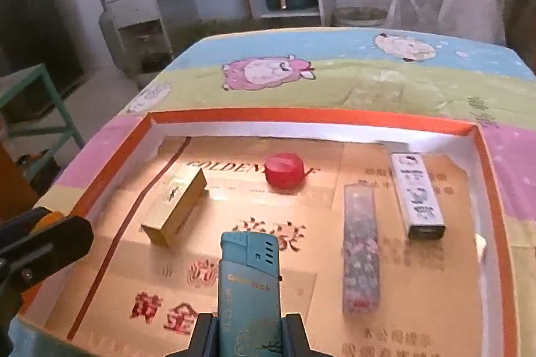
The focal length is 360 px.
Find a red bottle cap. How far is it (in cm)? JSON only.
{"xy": [282, 167], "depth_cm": 26.4}
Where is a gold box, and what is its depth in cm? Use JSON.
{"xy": [172, 207], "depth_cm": 24.4}
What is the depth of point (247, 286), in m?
0.127
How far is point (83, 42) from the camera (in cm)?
237.2
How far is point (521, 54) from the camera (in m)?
0.984
